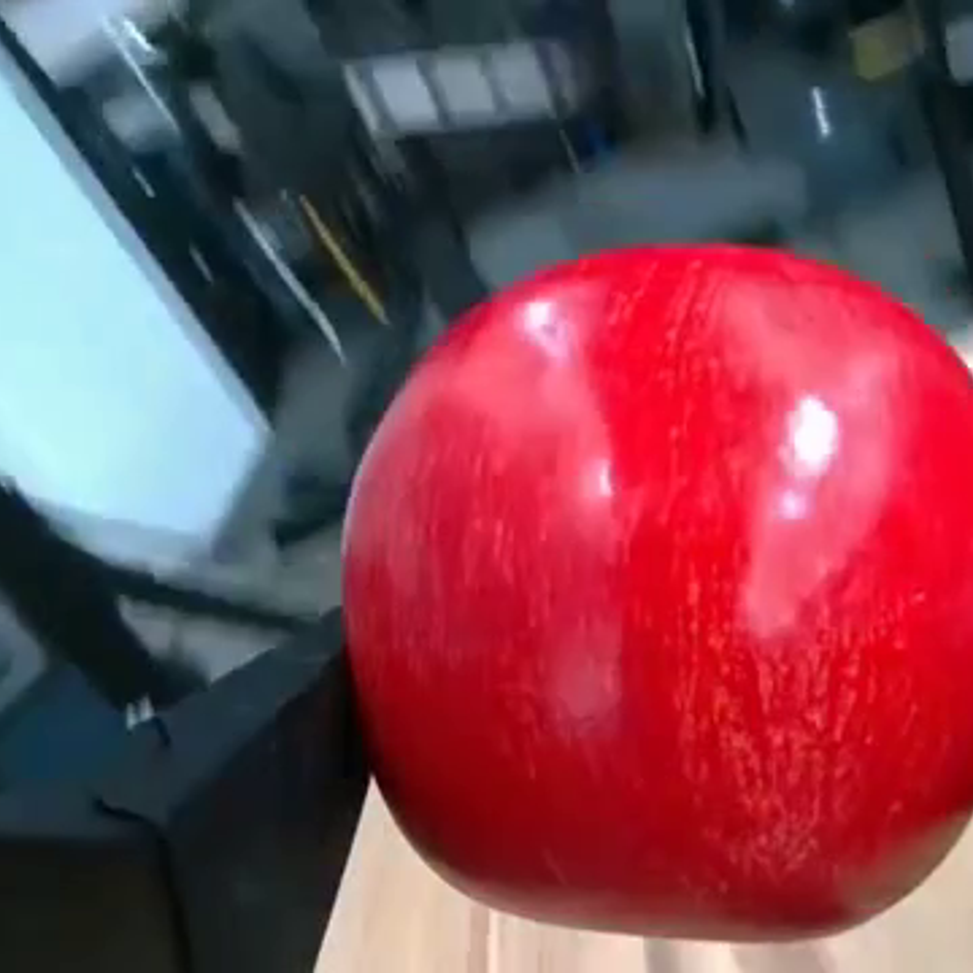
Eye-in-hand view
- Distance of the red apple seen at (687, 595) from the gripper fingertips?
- 3.7 centimeters
